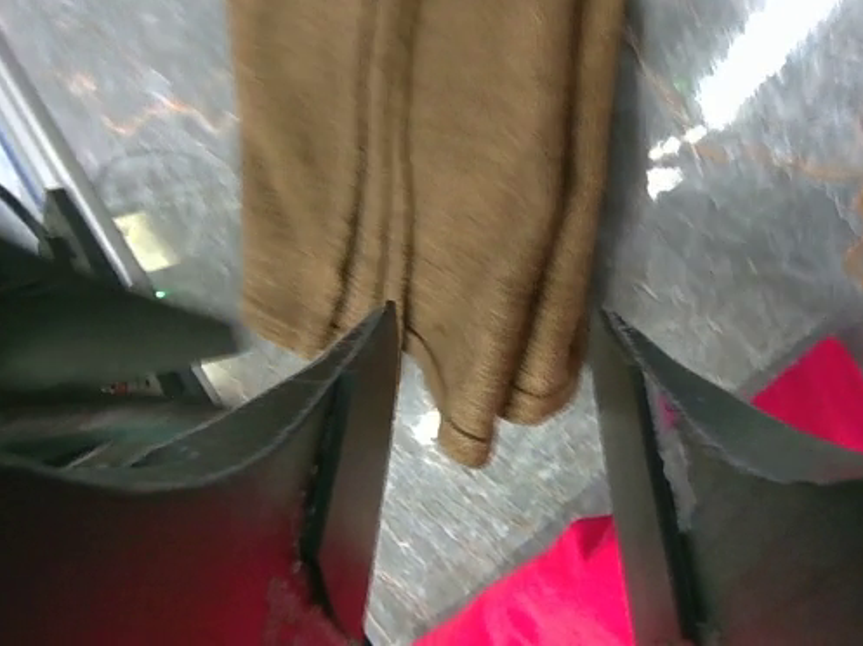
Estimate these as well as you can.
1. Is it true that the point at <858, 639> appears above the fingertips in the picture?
no
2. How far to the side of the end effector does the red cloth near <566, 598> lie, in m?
0.02 m right
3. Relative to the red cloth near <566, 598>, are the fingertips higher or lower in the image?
higher
